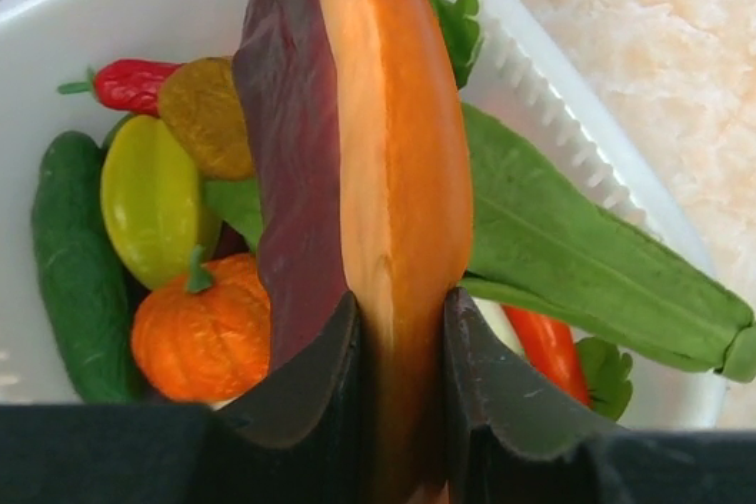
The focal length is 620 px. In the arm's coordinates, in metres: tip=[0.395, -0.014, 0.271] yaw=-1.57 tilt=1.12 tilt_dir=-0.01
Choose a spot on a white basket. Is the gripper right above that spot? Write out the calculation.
White basket: pixel (147, 0)
Spot straight below the gripper: (408, 303)
Error right in the image ≈ -0.133 m
Error up in the image ≈ 0.171 m
Image right, in the arm's axes = (cos(yaw), sin(yaw)) = (cos(-1.57), sin(-1.57)) = (0.001, -1.000)
Image up, in the arm's axes = (-sin(yaw), cos(yaw)) = (1.000, 0.001)
Move = error right × image right + error up × image up = -0.133 × (0.001, -1.000) + 0.171 × (1.000, 0.001) = (0.171, 0.133) m
New position = tip + move = (0.395, -0.014) + (0.171, 0.133) = (0.566, 0.119) m
Distance to move = √(0.171² + 0.133²) = 0.217 m
Lined up (within 0.02 m)? 0.217 ≥ 0.02, so no
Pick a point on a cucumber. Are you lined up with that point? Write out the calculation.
Cucumber: pixel (80, 280)
Spot straight below the gripper: (408, 303)
Error right in the image ≈ -0.158 m
Error up in the image ≈ 0.029 m
Image right, in the arm's axes = (cos(yaw), sin(yaw)) = (cos(-1.57), sin(-1.57)) = (0.001, -1.000)
Image up, in the arm's axes = (-sin(yaw), cos(yaw)) = (1.000, 0.001)
Move = error right × image right + error up × image up = -0.158 × (0.001, -1.000) + 0.029 × (1.000, 0.001) = (0.029, 0.158) m
New position = tip + move = (0.395, -0.014) + (0.029, 0.158) = (0.424, 0.144) m
Distance to move = √(0.029² + 0.158²) = 0.161 m
Lined up (within 0.02 m)? 0.161 ≥ 0.02, so no
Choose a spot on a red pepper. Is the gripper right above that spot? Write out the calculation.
Red pepper: pixel (127, 83)
Spot straight below the gripper: (408, 303)
Error right in the image ≈ -0.148 m
Error up in the image ≈ 0.135 m
Image right, in the arm's axes = (cos(yaw), sin(yaw)) = (cos(-1.57), sin(-1.57)) = (0.001, -1.000)
Image up, in the arm's axes = (-sin(yaw), cos(yaw)) = (1.000, 0.001)
Move = error right × image right + error up × image up = -0.148 × (0.001, -1.000) + 0.135 × (1.000, 0.001) = (0.135, 0.148) m
New position = tip + move = (0.395, -0.014) + (0.135, 0.148) = (0.530, 0.134) m
Distance to move = √(0.135² + 0.148²) = 0.200 m
Lined up (within 0.02 m)? 0.200 ≥ 0.02, so no
